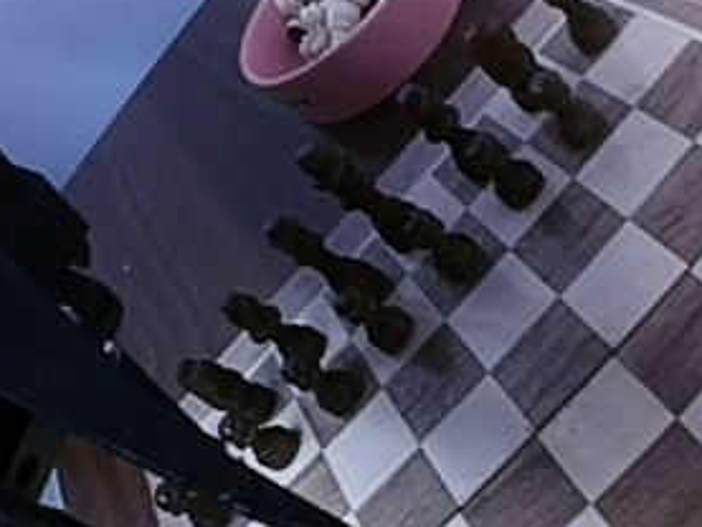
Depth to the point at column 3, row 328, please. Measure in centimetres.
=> ~13 centimetres.
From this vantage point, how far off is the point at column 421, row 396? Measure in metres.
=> ~0.27 metres.
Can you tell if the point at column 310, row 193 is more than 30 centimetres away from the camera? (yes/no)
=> Yes.
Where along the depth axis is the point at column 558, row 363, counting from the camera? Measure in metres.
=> ~0.24 metres.
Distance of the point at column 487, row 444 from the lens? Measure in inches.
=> ~9 inches.
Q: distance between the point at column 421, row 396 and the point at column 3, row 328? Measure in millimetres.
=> ~160 millimetres.
